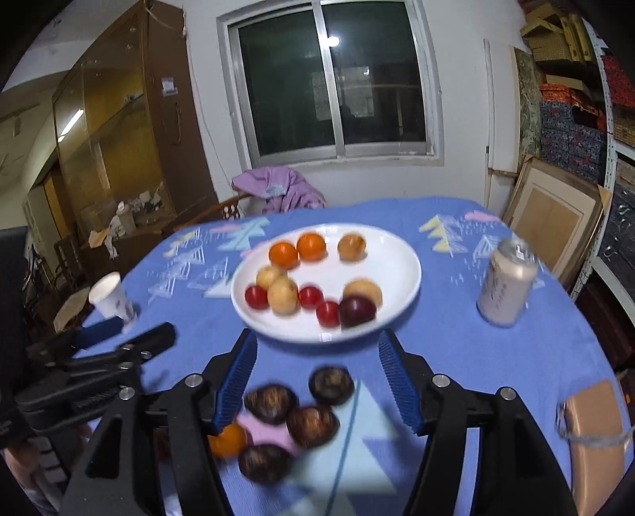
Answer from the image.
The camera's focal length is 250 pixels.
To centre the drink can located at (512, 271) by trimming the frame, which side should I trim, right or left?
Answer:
left
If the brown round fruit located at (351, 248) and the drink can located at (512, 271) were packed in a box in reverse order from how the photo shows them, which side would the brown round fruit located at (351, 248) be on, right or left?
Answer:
right
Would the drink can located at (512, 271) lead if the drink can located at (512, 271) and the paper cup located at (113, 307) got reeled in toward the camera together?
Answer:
yes
